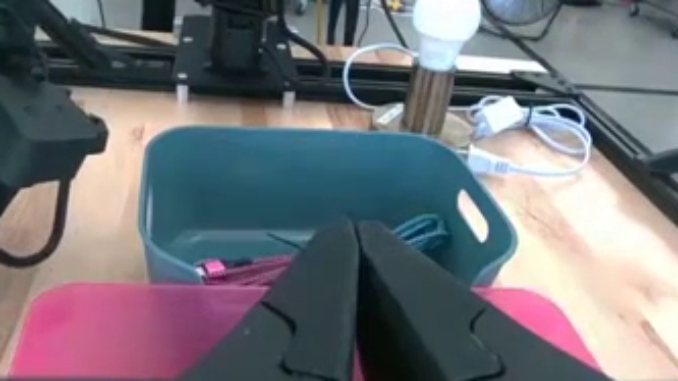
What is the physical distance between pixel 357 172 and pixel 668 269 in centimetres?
24.4

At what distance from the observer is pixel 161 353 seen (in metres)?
0.319

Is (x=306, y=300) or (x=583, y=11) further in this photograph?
(x=583, y=11)

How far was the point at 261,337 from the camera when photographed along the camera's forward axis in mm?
68

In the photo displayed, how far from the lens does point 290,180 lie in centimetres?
43.0

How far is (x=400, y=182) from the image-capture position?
44.5 centimetres

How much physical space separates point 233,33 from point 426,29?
0.193m

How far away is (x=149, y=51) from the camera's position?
665mm

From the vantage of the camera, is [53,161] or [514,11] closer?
[53,161]

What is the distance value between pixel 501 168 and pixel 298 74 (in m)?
0.233

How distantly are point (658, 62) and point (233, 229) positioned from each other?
371.3 cm

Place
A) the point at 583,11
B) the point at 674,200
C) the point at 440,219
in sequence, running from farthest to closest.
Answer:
the point at 583,11 > the point at 674,200 > the point at 440,219

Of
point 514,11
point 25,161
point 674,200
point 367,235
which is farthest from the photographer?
point 514,11

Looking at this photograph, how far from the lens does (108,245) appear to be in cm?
43.0

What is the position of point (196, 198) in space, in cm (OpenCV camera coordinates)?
(-9.1, 0.5, 42.1)

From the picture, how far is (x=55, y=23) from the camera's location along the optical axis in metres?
0.587

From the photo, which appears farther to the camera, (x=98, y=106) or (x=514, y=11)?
(x=514, y=11)

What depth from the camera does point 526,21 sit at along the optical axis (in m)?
3.522

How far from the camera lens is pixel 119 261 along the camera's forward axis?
41.7 cm

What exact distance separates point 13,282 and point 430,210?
0.262 meters

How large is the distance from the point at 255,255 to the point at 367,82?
313 millimetres

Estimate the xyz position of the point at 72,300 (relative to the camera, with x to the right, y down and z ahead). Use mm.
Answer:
(-121, 50, 298)

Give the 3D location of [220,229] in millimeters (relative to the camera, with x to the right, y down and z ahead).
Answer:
(-79, 25, 438)
